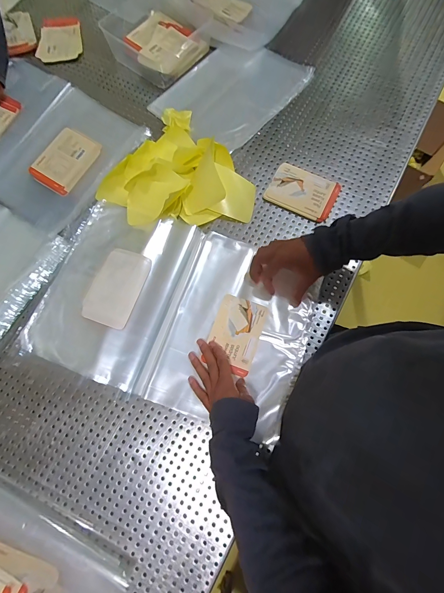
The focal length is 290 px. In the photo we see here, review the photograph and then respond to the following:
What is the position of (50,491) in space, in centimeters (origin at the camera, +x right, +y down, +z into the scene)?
(-26.6, 30.2, 44.6)

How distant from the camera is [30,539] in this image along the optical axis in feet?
1.363

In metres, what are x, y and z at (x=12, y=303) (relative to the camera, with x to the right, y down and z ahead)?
(-0.378, 0.012, 0.520)

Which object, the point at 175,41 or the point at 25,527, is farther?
the point at 175,41

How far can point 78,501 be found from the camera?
1.446ft

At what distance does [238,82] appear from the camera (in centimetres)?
65.6

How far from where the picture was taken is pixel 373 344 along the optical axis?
0.333 m

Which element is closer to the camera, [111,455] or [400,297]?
[111,455]

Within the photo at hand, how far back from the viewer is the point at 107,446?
464 millimetres

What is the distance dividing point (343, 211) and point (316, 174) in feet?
0.315

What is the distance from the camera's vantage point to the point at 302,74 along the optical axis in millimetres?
655

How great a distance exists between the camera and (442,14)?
0.703 meters

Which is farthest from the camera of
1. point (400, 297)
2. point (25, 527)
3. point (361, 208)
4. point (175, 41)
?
point (400, 297)

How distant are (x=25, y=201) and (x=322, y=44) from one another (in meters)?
0.762

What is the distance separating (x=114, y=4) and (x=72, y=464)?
3.386 ft

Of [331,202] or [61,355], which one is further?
[331,202]

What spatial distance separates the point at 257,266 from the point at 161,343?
0.696 ft

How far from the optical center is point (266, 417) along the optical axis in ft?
1.491

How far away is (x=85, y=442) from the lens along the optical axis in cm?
46.6

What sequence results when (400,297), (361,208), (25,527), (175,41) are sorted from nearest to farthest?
(25,527)
(361,208)
(175,41)
(400,297)

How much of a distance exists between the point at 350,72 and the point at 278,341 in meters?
0.658

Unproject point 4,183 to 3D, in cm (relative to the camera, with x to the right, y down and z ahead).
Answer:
(-44.7, -23.1, 59.2)

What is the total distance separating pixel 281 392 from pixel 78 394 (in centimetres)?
33.9
